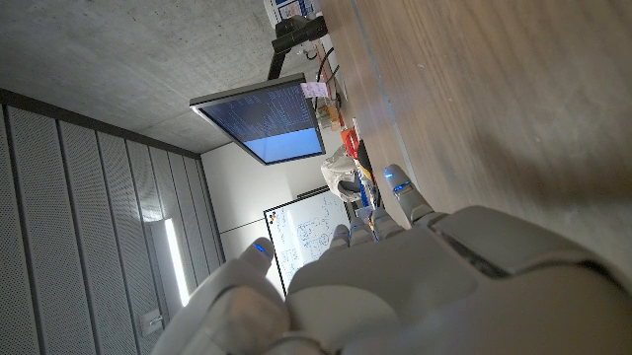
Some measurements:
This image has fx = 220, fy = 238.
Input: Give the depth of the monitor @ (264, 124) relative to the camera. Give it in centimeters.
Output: approximately 85.9 centimeters
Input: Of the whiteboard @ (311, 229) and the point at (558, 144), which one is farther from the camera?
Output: the whiteboard @ (311, 229)
